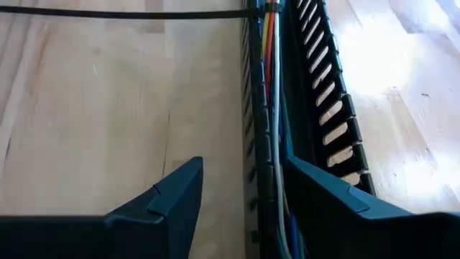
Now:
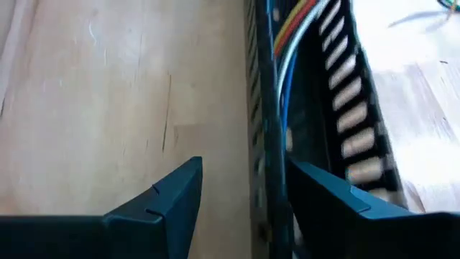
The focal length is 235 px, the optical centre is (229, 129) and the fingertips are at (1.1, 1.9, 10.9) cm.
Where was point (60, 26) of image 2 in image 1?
[64, 65]
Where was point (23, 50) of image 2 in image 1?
[29, 94]
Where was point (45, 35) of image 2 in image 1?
[50, 75]
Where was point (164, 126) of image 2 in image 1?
[163, 161]
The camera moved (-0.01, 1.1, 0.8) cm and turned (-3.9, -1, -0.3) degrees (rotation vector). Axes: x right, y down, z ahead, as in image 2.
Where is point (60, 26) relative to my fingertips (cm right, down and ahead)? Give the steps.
Match in image 1: (64, 65)
Lens distortion: small
Without the rotation = (64, 65) rotated by (3.9, 1, 0.3) degrees = (67, 47)
Shift in y = 47 - 26 = 21 px
Pixels from centre = 47 - 129 = -82 px
Depth = (focal length * move down - pixels from centre * move ahead) / shift = (235 * 1.1 - (-82) * 0.8) / 21 = (258.5 - (-65.6)) / 21 = 324.1 / 21 = 15.4 cm
Right of the camera ≈ -11.3 cm
Down from the camera ≈ -6.9 cm
Offset = (right, down, depth) - fingertips = (-11.3, -6.9, 15.4) - (1.1, 1.9, 10.9) = (-12.4, -8.8, 4.5) cm
Between the fingers? no
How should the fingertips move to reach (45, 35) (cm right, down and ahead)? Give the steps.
Match in image 1: (50, 75)
Lens distortion: small
Without the rotation = (50, 75) rotated by (3.9, 1, 0.3) degrees = (54, 58)
Shift in y = 58 - 35 = 23 px
Pixels from centre = 58 - 129 = -71 px
Depth = (focal length * move down - pixels from centre * move ahead) / shift = (235 * 1.1 - (-71) * 0.8) / 23 = (258.5 - (-56.8)) / 23 = 315.3 / 23 = 13.7 cm
Right of the camera ≈ -10.9 cm
Down from the camera ≈ -5.6 cm
Offset = (right, down, depth) - fingertips = (-10.9, -5.6, 13.7) - (1.1, 1.9, 10.9) = (-12.0, -7.5, 2.8) cm
Between the fingers? no
